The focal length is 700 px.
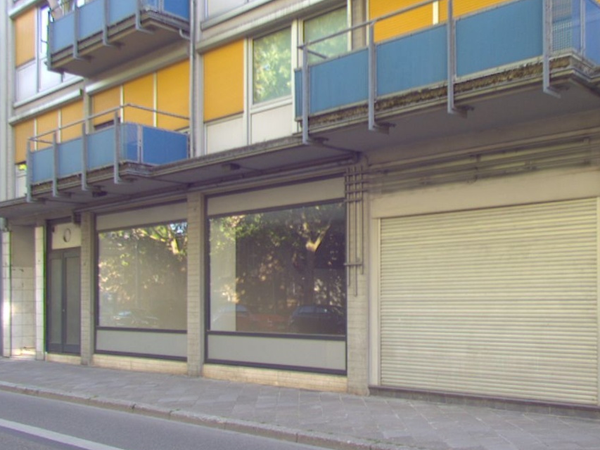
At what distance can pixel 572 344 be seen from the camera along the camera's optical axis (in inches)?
322

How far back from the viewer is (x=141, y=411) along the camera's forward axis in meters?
10.1

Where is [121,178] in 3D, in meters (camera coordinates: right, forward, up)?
(-3.16, 12.78, 0.78)

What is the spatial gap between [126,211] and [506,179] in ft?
29.1

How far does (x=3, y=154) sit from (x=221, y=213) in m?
9.19

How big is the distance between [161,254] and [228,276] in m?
4.25

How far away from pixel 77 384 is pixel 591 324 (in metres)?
9.09

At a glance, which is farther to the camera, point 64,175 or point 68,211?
point 68,211

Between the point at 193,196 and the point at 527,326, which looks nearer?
the point at 527,326

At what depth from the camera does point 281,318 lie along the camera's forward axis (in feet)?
65.8

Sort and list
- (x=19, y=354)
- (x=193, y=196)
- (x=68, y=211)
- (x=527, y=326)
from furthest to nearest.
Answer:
(x=19, y=354) → (x=68, y=211) → (x=193, y=196) → (x=527, y=326)

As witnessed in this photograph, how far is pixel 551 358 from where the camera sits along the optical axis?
329 inches

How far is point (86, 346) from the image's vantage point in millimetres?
15841

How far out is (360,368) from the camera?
10311mm

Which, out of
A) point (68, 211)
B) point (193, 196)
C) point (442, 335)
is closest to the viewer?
point (442, 335)

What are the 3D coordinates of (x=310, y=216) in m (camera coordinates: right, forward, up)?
(0.20, 12.82, 0.15)

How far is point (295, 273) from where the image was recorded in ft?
67.6

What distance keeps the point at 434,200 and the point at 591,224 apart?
223 centimetres

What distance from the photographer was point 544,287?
850cm

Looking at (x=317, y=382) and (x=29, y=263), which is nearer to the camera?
(x=317, y=382)

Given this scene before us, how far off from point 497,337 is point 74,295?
11.0 metres

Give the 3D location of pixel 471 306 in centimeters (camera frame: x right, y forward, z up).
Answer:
(229, 921, -106)

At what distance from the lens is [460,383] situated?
9.22m
